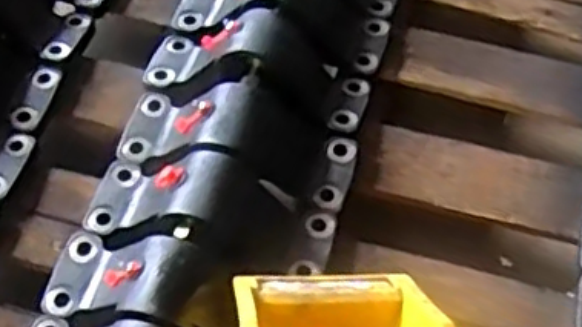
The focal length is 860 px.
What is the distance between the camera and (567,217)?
0.819 m

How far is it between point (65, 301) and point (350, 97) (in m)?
0.347

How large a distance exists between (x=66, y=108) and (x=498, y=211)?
447mm

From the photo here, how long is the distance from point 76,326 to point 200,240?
0.137m

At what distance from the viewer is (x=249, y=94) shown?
0.799 m

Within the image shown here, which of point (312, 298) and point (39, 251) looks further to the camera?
point (39, 251)

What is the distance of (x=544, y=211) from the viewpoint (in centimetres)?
82.4

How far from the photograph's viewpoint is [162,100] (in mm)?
870

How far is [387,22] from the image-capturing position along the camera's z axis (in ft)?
3.099

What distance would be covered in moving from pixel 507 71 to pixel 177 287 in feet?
1.404

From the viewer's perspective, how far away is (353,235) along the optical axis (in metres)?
0.803

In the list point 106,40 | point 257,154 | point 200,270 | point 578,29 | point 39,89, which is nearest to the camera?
point 200,270

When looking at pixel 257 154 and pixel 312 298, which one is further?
pixel 257 154

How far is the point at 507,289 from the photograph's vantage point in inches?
30.51

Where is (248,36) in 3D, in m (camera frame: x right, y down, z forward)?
(-0.042, -0.124, 0.841)

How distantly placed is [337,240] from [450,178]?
0.446 feet

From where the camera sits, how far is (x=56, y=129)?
0.883m

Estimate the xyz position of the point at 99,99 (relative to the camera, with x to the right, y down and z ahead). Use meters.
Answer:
(-0.203, -0.068, 0.912)

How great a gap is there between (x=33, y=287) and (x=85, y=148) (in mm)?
174

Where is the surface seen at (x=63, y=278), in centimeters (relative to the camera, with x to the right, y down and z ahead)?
(-20.1, 10.2, 76.2)

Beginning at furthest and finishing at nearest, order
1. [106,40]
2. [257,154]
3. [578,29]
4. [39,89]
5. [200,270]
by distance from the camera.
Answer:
[106,40], [578,29], [39,89], [257,154], [200,270]

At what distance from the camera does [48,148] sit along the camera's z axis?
2.874 feet
